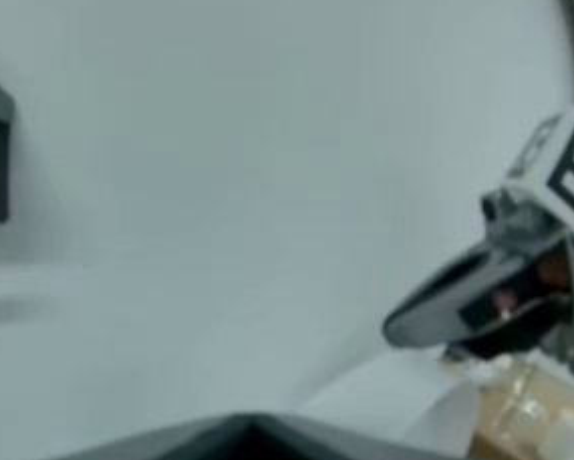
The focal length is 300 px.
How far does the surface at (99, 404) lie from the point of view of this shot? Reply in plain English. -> From the look of it, the surface at (99, 404) is 249 mm from the camera.
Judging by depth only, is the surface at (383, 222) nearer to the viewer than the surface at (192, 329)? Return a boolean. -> False
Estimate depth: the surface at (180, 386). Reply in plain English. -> The camera depth at the surface at (180, 386) is 306 mm.
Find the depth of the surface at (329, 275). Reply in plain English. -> The surface at (329, 275) appears at a camera distance of 416 mm.
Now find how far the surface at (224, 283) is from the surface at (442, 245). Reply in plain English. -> In the real scene, the surface at (442, 245) and the surface at (224, 283) are separated by 498 mm, point to point.
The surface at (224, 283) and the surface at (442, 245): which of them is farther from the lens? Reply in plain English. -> Of the surface at (224, 283) and the surface at (442, 245), the one sitting further away is the surface at (442, 245).
